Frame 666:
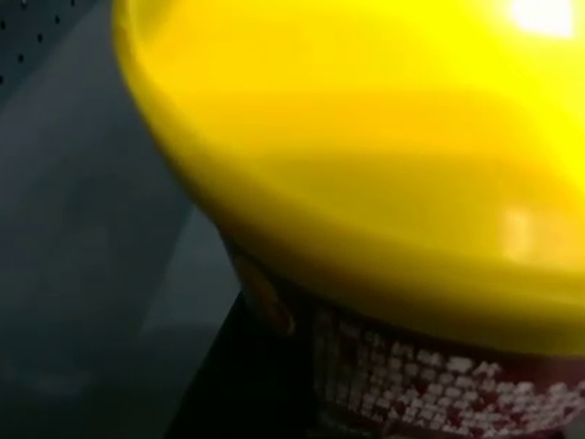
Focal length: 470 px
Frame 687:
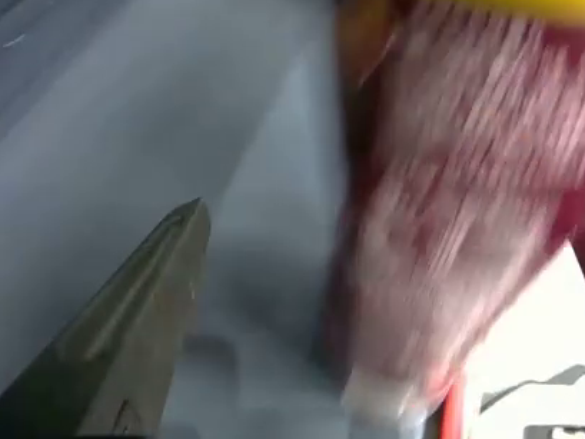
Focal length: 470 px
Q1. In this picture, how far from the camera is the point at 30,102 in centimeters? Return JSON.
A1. {"result_cm": 35.2}

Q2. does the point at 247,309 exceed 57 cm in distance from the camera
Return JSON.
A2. {"result": false}

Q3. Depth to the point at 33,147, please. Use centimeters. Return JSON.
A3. {"result_cm": 32.8}

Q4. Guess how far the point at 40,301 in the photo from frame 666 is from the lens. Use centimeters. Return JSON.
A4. {"result_cm": 26.3}

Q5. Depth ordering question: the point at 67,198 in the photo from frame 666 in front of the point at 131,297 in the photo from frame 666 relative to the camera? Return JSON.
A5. {"result": false}

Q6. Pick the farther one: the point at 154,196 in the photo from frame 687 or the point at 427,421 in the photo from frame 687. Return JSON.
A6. {"result": "point at 154,196 in the photo from frame 687"}

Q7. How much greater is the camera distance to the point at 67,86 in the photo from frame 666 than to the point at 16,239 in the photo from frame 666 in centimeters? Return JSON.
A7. {"result_cm": 8.5}

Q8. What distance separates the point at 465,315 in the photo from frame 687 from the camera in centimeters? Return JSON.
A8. {"result_cm": 13.2}

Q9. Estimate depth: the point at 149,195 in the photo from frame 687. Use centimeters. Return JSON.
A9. {"result_cm": 29.8}

